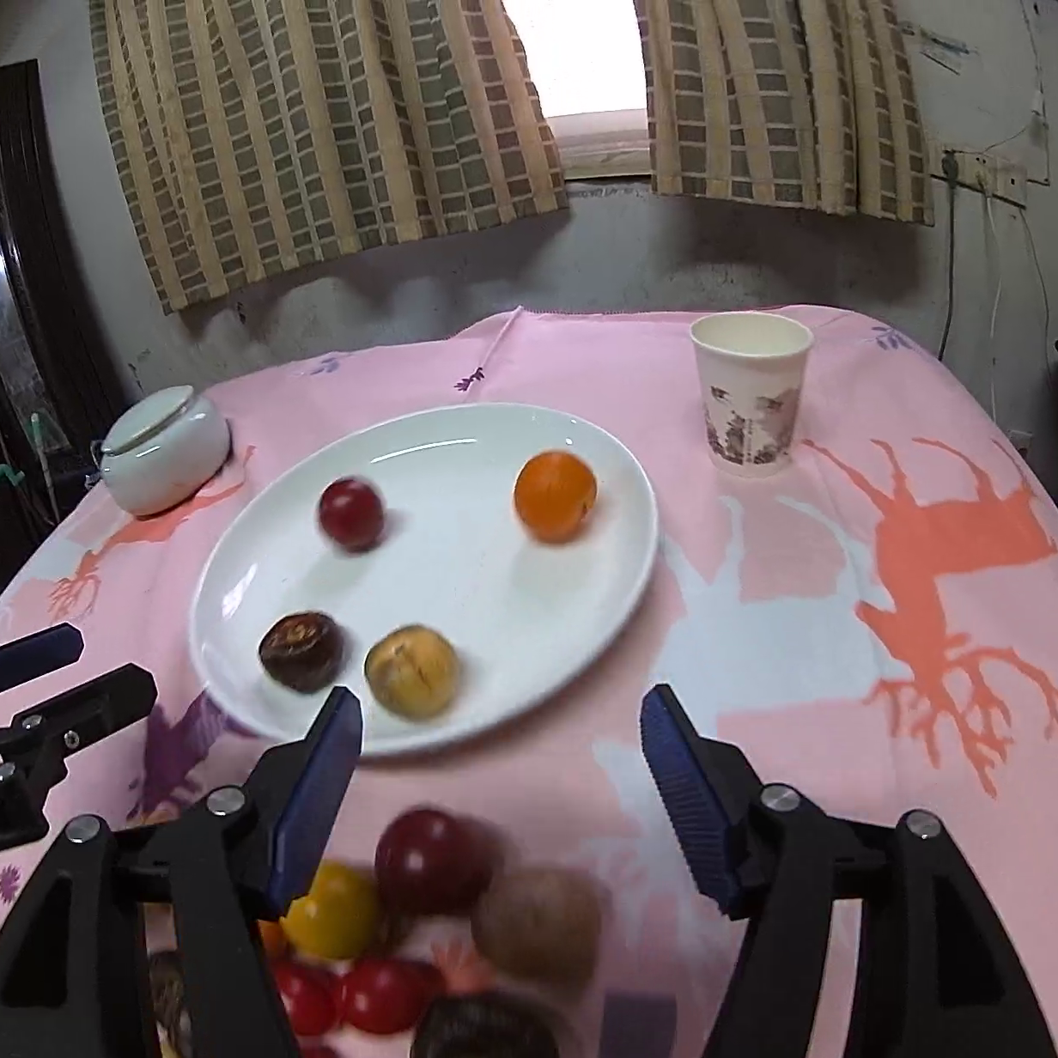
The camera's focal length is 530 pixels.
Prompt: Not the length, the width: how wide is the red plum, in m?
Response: 0.040 metres or so.

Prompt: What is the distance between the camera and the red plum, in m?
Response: Looks like 0.288 metres.

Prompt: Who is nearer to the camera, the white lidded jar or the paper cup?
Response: The nearer one is the paper cup.

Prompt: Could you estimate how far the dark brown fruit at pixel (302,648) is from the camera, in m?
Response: Estimated at 0.224 metres.

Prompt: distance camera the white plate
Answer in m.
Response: About 0.266 metres.

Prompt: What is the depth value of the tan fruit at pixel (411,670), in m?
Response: 0.198 metres or so.

